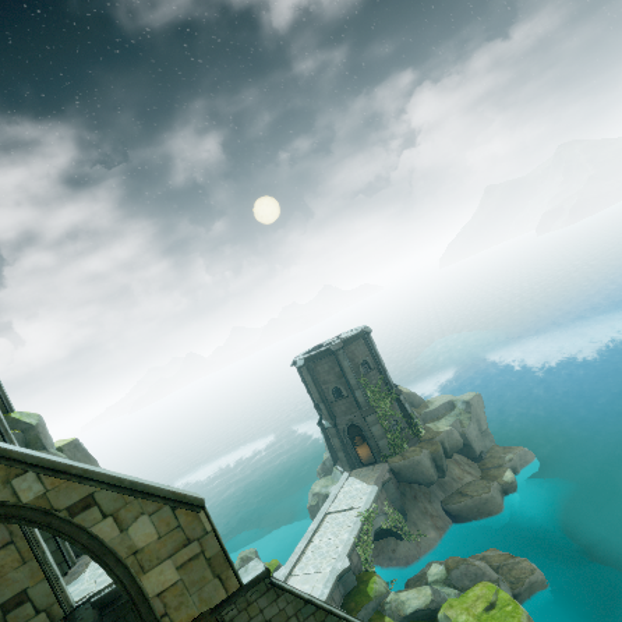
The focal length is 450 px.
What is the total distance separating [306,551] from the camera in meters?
25.9

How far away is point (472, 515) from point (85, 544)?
93.6 feet

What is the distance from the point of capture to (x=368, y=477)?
32339 millimetres

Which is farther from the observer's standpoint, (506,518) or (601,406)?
(601,406)

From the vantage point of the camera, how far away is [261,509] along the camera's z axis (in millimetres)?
60646

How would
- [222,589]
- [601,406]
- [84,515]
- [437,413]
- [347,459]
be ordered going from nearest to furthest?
[84,515], [222,589], [347,459], [437,413], [601,406]

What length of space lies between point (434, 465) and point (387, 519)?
20.7 ft

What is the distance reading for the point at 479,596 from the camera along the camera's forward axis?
64.8ft

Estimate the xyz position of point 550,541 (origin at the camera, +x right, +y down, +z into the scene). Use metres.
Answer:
(16.02, 15.74, 29.89)

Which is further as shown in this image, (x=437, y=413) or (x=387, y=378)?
(x=437, y=413)

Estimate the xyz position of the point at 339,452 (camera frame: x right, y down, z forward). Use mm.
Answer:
(2211, 11606, 35243)

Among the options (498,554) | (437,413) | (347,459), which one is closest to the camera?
(498,554)

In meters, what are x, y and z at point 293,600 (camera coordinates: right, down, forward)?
(-0.45, 7.26, 10.51)

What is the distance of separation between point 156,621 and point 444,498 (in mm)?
27492

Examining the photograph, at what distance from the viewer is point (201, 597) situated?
956 centimetres

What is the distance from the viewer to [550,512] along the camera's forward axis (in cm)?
3371

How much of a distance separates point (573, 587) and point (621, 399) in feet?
122

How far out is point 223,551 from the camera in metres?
10.0

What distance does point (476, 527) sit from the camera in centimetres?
3128

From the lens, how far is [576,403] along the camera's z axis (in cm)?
5864

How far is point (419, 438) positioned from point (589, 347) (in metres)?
46.5

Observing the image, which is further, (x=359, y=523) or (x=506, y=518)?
(x=506, y=518)

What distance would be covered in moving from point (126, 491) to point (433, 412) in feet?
112
